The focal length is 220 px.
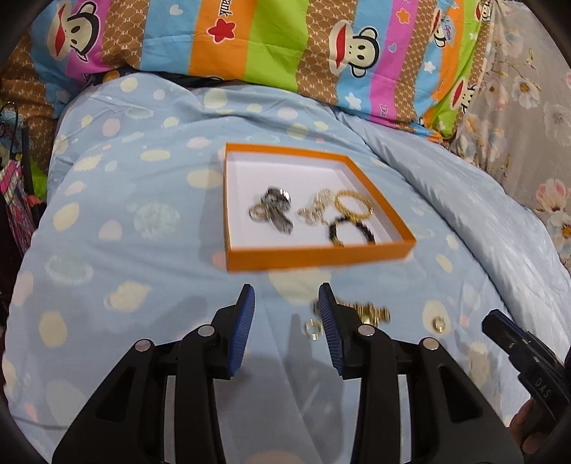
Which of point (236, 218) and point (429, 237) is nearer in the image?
point (236, 218)

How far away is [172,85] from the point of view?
0.380 m

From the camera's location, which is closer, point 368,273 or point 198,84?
point 368,273

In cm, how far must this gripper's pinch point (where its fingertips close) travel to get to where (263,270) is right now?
5.8

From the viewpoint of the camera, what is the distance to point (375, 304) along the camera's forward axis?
0.610 feet

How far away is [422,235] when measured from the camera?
29.0cm

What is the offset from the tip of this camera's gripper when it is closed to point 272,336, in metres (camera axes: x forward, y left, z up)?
(0.019, 0.010, -0.042)

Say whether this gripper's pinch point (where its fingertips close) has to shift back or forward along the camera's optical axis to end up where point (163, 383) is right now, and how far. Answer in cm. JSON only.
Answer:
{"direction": "back", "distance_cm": 7.4}

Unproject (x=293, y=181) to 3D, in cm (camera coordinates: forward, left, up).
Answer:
(30.7, -1.1, 7.1)

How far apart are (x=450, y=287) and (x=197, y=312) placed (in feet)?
0.961

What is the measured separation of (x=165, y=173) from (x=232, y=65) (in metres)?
0.338

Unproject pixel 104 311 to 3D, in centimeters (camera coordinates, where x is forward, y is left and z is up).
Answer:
(12.1, 14.3, -6.3)

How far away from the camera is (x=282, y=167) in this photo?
0.330 metres

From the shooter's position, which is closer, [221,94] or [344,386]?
[344,386]

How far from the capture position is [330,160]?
13.92 inches

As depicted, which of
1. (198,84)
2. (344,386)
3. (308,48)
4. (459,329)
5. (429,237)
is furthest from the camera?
(198,84)

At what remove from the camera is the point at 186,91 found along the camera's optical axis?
391mm

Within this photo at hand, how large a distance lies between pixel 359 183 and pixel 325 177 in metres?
0.055

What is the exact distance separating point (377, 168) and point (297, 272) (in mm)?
338

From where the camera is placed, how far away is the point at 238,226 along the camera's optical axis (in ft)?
0.728

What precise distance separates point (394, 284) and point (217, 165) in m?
0.274

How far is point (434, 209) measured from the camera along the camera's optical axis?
37.4cm

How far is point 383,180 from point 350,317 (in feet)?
1.233

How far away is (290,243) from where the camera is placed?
0.728 feet

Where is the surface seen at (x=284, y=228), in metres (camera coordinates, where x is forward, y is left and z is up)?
(0.227, 0.001, 0.003)

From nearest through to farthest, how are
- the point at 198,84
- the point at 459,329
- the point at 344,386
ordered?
the point at 344,386
the point at 459,329
the point at 198,84

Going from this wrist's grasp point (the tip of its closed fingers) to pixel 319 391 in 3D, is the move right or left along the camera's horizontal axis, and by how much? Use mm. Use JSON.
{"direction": "right", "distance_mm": 24}
